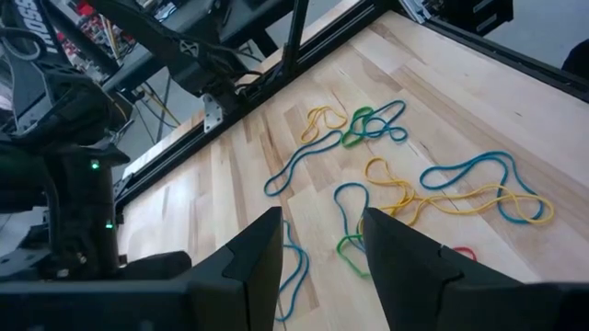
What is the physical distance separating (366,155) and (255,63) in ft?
1.592

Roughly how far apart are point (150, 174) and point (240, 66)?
0.324 metres

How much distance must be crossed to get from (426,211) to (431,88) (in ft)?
0.594

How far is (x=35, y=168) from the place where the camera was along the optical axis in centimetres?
23.6

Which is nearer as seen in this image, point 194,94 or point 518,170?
point 518,170

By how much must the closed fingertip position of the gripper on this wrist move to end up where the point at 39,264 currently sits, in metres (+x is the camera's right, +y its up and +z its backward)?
(-0.193, -0.049, -0.099)

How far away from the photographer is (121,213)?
0.687 m

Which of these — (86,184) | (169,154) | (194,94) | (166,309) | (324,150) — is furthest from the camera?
(169,154)

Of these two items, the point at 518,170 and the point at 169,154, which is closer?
the point at 518,170

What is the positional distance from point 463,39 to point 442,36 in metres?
0.036

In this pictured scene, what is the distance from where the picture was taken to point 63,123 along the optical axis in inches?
10.34

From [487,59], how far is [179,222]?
0.533 meters

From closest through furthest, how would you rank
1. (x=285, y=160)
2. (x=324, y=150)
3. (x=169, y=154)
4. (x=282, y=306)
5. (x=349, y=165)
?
(x=282, y=306) → (x=349, y=165) → (x=324, y=150) → (x=285, y=160) → (x=169, y=154)

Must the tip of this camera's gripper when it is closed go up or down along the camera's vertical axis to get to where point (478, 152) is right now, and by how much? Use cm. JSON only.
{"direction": "up", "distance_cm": 3.6}

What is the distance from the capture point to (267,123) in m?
0.564

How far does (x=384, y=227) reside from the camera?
87mm

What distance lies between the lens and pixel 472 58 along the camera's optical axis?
0.383m

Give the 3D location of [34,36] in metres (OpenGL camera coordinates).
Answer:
(-0.260, 0.131, -0.293)

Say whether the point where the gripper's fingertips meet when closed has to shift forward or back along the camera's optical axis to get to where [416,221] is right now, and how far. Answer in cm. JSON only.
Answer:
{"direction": "forward", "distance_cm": 18.9}

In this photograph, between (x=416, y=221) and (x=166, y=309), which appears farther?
(x=416, y=221)

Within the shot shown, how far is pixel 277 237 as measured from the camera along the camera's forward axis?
0.086 m

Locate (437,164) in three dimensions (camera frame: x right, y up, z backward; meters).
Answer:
(0.152, 0.005, -0.322)

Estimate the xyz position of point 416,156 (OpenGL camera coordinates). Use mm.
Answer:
(137, 13, -343)

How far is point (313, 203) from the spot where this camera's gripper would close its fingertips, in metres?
0.278

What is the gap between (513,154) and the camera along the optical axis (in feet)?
0.932

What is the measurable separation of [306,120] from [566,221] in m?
0.354

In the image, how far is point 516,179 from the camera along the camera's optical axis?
269mm
